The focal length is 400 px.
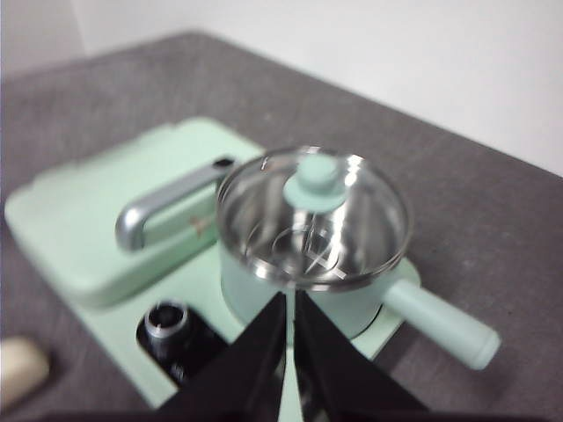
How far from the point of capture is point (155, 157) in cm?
45.0

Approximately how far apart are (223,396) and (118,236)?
0.30 metres

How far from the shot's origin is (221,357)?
8.4cm

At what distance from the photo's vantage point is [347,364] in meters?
0.08

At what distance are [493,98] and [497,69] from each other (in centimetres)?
4.6

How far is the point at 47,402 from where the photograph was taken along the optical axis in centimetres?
33.6

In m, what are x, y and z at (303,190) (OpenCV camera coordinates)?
(0.012, -0.015, 0.300)

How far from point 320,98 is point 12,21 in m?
0.83

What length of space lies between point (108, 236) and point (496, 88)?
599 millimetres

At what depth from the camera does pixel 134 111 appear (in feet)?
2.27

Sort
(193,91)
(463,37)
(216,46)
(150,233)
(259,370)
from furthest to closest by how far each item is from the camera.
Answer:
1. (216,46)
2. (193,91)
3. (463,37)
4. (150,233)
5. (259,370)

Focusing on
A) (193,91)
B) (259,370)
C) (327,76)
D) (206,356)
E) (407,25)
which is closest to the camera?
(259,370)

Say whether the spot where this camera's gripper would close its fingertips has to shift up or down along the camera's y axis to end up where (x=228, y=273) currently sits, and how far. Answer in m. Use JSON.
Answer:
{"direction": "down", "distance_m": 0.022}

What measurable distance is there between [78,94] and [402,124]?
0.59 meters

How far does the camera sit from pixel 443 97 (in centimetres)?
69.2

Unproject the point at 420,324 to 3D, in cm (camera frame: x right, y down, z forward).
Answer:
(9.7, 8.5, 29.5)

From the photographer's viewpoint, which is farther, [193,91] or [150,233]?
[193,91]

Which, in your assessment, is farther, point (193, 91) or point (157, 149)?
point (193, 91)

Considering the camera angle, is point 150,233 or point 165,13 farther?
point 165,13

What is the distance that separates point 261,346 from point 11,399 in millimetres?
361

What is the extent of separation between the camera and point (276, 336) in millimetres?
93

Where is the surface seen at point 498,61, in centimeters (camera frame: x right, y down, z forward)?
(32.0, -22.7, 60.8)

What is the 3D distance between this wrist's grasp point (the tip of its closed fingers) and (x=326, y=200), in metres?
0.18

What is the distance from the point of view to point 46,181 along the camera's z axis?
0.41 m

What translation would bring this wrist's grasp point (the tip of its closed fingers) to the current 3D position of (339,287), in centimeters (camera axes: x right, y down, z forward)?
(3.4, 2.3, 14.8)

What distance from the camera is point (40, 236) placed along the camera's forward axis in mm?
357

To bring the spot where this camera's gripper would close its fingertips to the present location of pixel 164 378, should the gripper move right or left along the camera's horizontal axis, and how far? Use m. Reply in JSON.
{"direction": "left", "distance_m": 0.095}
